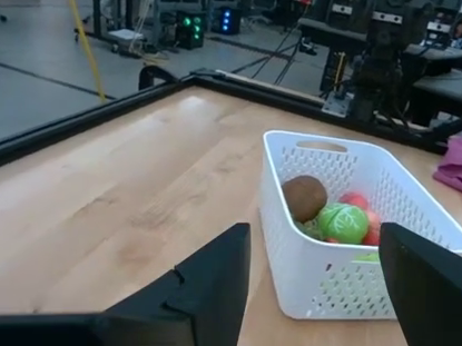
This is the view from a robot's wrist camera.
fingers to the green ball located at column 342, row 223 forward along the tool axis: 0.216 metres
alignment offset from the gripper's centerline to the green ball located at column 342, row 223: 0.044 metres right, 0.103 metres down
